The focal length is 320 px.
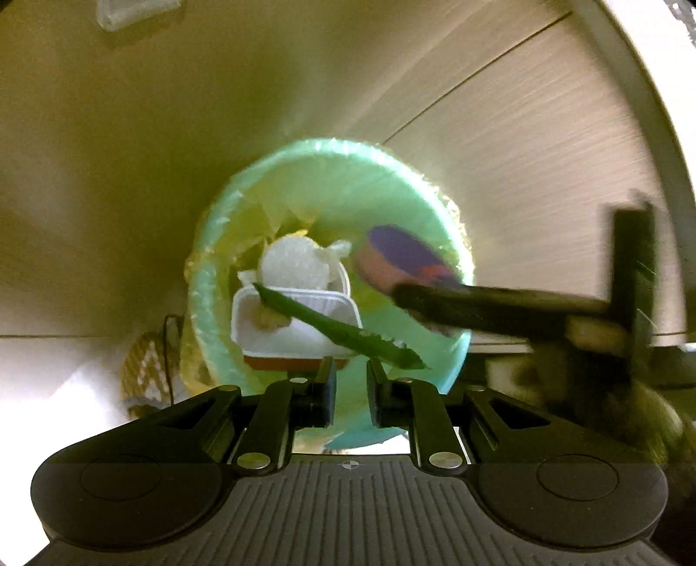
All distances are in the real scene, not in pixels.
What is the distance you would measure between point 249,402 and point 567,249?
0.337m

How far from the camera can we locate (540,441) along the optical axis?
59 millimetres

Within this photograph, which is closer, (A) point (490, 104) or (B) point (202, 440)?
(B) point (202, 440)

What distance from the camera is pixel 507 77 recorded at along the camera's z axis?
22.1 cm

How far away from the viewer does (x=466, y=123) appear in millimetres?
282

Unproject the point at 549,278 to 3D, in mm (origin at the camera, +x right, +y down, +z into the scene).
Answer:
(231, -11, 323)

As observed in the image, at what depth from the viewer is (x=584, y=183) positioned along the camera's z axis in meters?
0.235

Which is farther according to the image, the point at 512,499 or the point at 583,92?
the point at 583,92

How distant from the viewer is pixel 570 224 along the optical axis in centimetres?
27.0

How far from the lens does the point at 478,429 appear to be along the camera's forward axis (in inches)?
2.95

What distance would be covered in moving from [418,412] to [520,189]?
0.965 ft

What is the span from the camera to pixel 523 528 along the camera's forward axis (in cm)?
3.8

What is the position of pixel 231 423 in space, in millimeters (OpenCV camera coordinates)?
(-32, 37, 80)

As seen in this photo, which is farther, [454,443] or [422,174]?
[422,174]

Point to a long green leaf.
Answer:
[344,335]

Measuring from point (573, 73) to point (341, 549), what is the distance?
0.322 m

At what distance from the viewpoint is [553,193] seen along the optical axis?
0.265 meters

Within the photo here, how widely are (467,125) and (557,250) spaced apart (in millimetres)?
161
